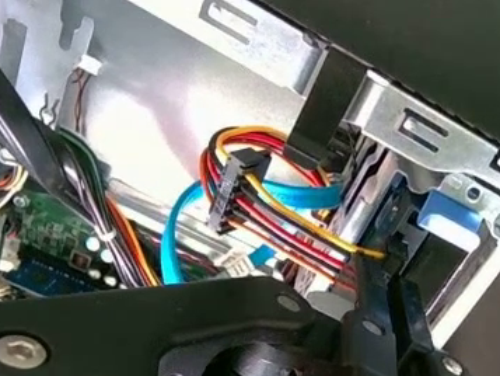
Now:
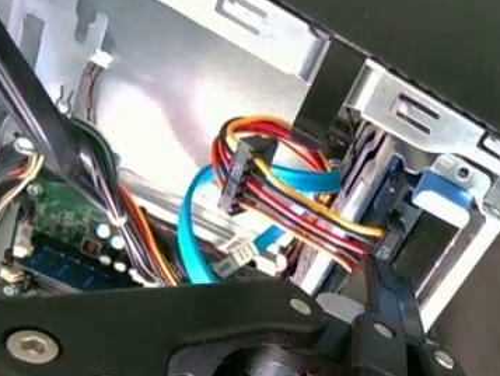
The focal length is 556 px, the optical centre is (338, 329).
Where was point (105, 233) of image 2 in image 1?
[95, 246]
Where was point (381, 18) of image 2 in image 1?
[384, 26]
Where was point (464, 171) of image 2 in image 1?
[474, 192]
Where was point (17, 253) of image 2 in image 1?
[3, 267]
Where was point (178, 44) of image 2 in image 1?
[170, 49]
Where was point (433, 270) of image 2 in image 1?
[439, 295]
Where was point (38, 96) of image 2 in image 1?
[15, 106]
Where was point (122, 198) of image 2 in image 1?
[110, 212]
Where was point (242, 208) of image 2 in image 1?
[232, 226]
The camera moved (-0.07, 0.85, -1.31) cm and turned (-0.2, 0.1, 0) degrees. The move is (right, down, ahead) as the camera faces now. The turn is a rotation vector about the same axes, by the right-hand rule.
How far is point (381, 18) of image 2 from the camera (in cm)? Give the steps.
Match in image 1: (384, 26)
Lens distortion: small
Corrected for the turn = (384, 26) rotated by (0.2, -0.1, 0) degrees = (383, 24)
Parallax in y = 24 − 18 = 6 px, too small to triangulate
Depth ≈ 12.2 cm
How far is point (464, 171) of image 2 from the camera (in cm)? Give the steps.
Match in image 1: (474, 192)
Lens distortion: small
Corrected for the turn = (474, 192) rotated by (0.2, -0.1, 0) degrees = (473, 190)
Parallax in y = 190 − 171 = 19 px
Pixels from centre = 190 − 329 = -139 px
Depth = (focal length × move down − pixels from centre × move ahead) / parallax = (556 × 0.85 − (-139) × (-1.31)) / 19 = (472.6 − 182.09) / 19 = 290.51 / 19 = 15.3 cm
